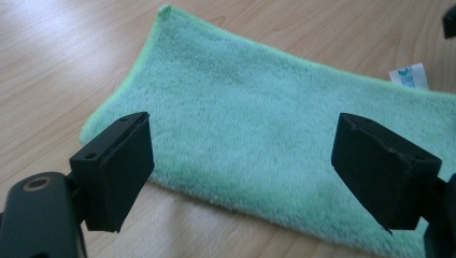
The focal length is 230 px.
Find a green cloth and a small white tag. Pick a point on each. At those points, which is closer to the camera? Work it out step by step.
Green cloth: at (244, 103), depth ≈ 16.9 cm
Small white tag: at (409, 75), depth ≈ 19.5 cm
Comparison: 16.9 < 19.5
Answer: green cloth
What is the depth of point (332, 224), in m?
0.133
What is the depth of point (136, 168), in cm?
8.8
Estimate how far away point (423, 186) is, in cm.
6.8
